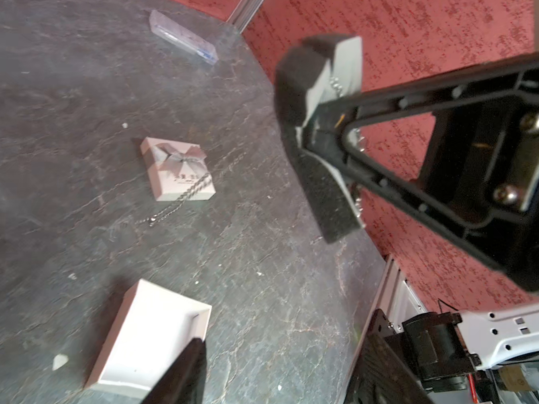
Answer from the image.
Would the box at pixel [161, 319] sit on the left once the photo is rotated through 180 degrees?

no

In a 180-degree rotated copy of this photo, is the gripper to the left of the grey bow?

yes

